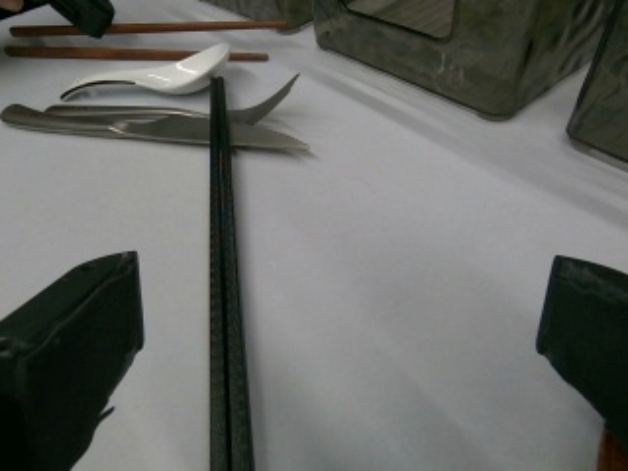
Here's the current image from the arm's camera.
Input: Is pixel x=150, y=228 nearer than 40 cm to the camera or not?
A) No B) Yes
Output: B
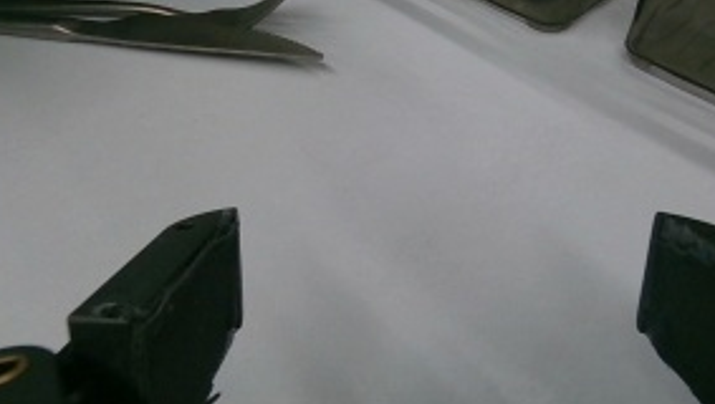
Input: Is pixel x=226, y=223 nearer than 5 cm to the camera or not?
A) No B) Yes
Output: A
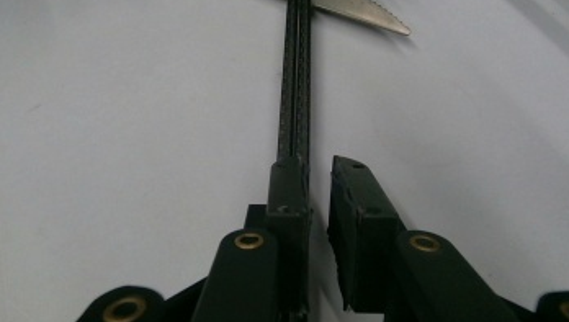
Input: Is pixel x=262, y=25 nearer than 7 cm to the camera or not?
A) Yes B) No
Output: B
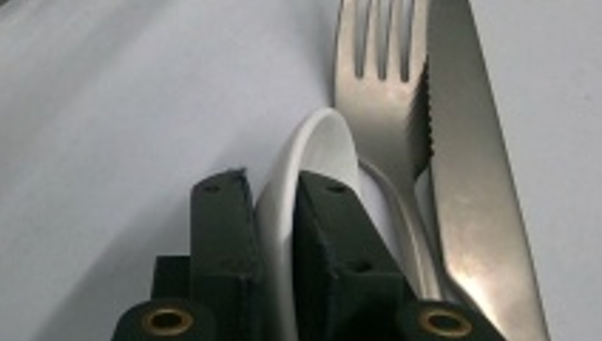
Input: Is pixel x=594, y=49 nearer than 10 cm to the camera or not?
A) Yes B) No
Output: B
